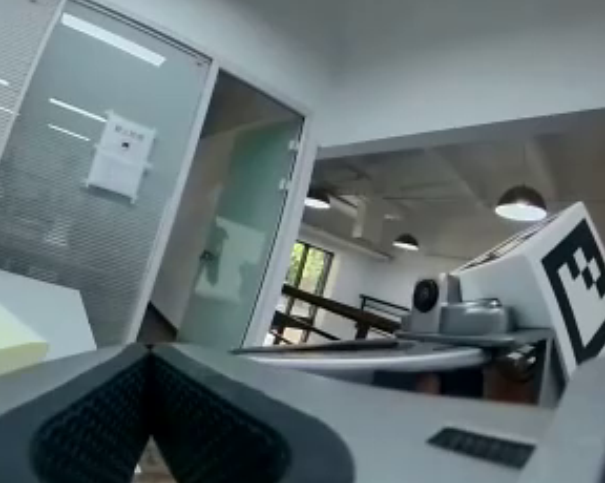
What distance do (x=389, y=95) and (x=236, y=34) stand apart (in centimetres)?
120.1

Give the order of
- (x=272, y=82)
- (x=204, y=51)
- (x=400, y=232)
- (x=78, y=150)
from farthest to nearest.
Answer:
1. (x=400, y=232)
2. (x=272, y=82)
3. (x=204, y=51)
4. (x=78, y=150)

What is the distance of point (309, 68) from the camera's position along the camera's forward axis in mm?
2563

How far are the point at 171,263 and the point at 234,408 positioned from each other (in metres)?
3.373

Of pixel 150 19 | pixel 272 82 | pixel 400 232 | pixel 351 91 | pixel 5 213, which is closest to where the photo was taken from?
pixel 5 213

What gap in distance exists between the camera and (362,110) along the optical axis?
97.04 inches

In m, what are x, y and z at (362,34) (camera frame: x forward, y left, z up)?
(2.600, -0.653, 1.730)

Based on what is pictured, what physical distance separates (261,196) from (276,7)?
1587 millimetres

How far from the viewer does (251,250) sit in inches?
100.75

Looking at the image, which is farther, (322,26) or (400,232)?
(400,232)

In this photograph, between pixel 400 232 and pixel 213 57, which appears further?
pixel 400 232

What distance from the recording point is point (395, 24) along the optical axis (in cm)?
237.5

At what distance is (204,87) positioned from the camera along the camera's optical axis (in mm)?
1895

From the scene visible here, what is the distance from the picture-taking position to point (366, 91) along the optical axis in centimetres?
246.8

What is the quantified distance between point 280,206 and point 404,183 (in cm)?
289.0

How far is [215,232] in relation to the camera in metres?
2.822

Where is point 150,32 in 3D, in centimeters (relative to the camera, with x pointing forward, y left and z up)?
(157.5, 85.0, 134.0)

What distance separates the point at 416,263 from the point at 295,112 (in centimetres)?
415.4

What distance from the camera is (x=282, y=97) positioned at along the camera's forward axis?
2361mm

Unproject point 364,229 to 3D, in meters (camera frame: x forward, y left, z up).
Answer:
(5.383, -0.974, 0.172)

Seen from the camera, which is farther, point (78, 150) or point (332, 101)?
point (332, 101)

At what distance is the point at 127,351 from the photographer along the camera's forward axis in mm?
95

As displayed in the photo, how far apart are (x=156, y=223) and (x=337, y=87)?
1.950 meters
